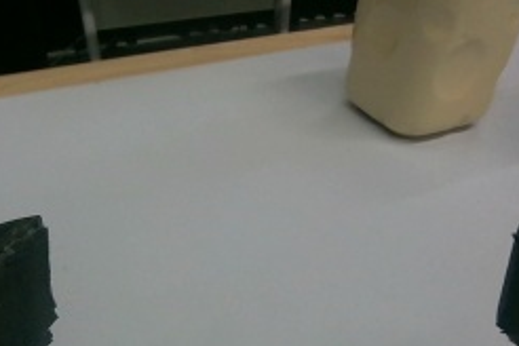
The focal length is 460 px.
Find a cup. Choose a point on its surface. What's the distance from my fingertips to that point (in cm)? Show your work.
Where the fingertips would meet: pixel (273, 246), depth: about 11.2 cm
Cup: pixel (433, 47), depth: about 26.2 cm
Ahead = object depth - fingertip depth = 26.2 - 11.2 = 15.0 cm
Right of the fingertips: about 10.7 cm
Down from the fingertips: about -10.6 cm
Straight-line distance = sqrt(ahead^2 + right^2 + down^2) = sqrt(15.0^2 + 10.7^2 + (-10.6)^2) = 21.3 cm
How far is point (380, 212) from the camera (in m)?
0.250
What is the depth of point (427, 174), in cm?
27.9
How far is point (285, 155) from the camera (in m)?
0.292
